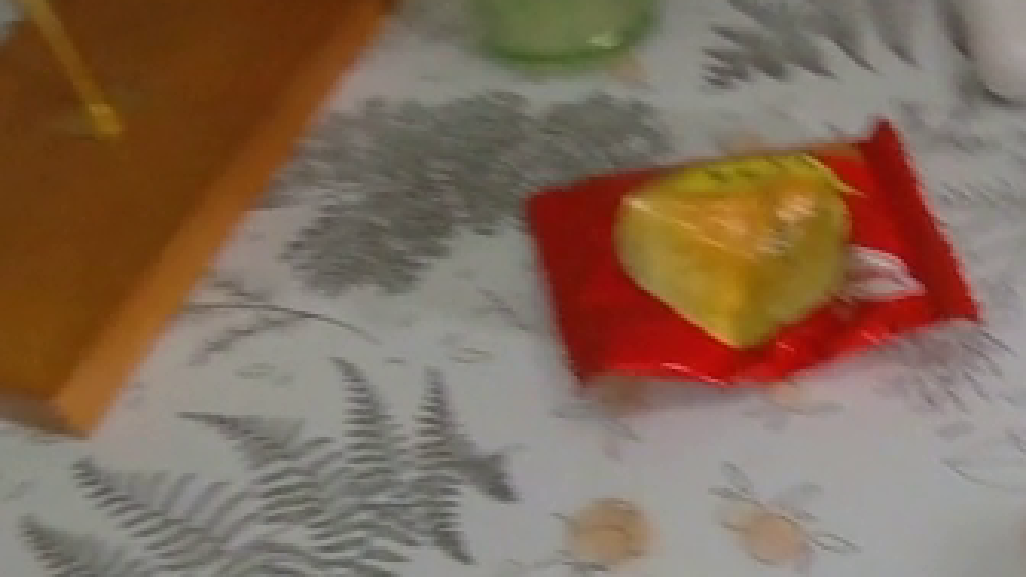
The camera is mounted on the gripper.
Bucketing x into two bins where bin 0 is the left half, which does the red snack packet at pixel x=755, y=267 fall in, column 1 or column 0?
1: column 0
2: column 1
=> 2
Which side, left or right, should the arm veer to deliberately nudge the red snack packet at pixel x=755, y=267?
1: right
2: left
=> 1
